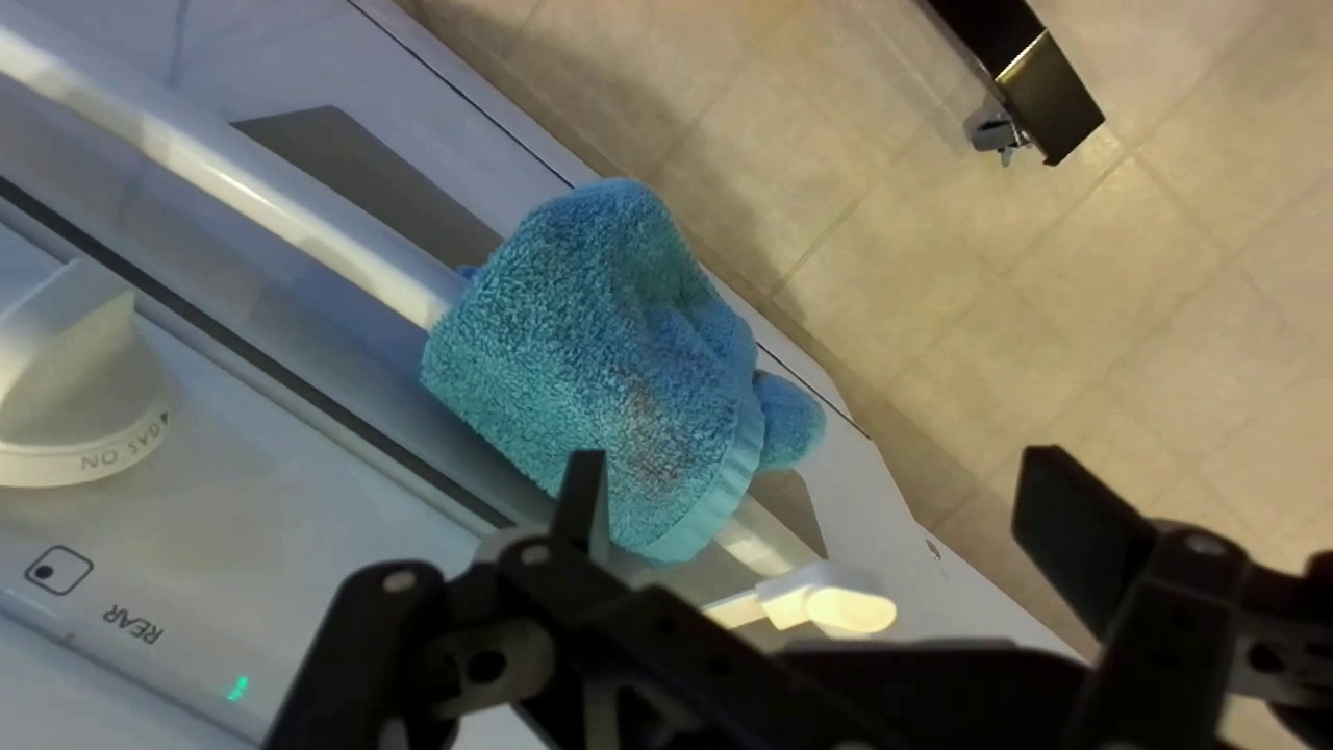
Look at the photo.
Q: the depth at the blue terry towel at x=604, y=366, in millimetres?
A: 252 millimetres
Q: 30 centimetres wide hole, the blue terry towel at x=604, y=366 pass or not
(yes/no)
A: yes
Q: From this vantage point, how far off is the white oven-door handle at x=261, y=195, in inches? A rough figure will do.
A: 9 inches
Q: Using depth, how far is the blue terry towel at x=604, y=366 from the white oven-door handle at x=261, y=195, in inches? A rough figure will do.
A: 5 inches
